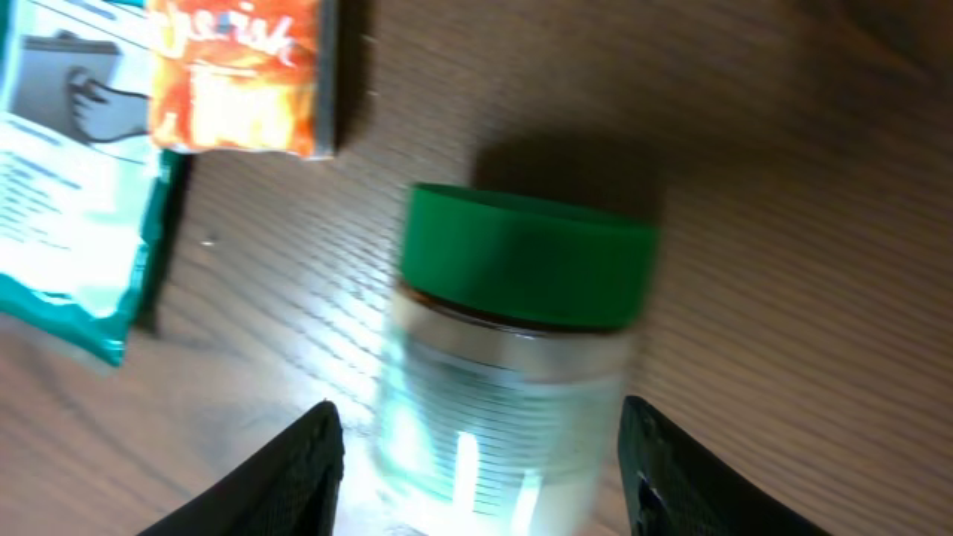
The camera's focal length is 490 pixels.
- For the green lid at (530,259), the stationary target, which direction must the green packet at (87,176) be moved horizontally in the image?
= right
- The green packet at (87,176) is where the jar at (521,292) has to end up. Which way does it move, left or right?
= left
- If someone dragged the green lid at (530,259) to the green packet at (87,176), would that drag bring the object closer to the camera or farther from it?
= farther
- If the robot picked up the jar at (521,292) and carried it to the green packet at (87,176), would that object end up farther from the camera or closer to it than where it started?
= farther
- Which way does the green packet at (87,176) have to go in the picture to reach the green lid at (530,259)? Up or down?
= down
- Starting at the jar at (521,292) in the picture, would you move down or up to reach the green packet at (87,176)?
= up
